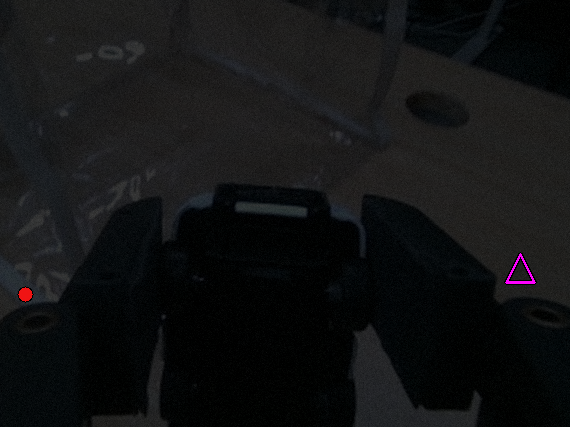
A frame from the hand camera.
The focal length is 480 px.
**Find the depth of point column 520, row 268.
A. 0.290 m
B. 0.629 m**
A. 0.290 m

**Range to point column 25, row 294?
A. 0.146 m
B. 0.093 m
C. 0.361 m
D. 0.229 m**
D. 0.229 m

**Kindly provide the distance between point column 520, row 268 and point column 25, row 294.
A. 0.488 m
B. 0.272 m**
B. 0.272 m

